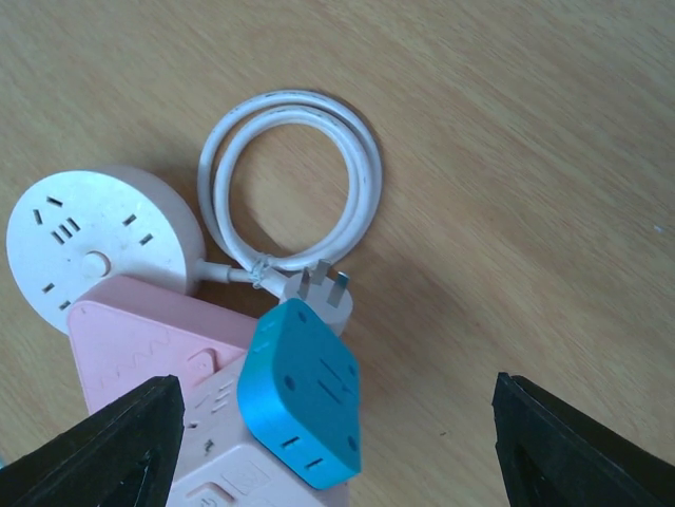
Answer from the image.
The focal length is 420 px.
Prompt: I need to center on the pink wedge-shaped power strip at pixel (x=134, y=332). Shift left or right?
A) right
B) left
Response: B

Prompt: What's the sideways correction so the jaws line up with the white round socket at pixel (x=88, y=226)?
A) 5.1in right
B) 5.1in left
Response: B

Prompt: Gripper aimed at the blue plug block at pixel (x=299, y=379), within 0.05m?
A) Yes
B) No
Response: A

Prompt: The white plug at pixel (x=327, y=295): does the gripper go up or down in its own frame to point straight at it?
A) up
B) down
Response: B

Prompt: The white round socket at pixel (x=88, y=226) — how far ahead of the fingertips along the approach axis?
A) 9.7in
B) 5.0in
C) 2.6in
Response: B

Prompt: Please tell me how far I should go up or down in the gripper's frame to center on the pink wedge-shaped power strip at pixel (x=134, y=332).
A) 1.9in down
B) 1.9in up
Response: A

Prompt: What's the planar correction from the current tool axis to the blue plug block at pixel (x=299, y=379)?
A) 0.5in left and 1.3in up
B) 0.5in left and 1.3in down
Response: B

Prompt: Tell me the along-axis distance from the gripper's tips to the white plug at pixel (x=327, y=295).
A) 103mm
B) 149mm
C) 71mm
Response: A

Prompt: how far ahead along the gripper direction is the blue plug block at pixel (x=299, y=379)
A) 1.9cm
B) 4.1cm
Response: B

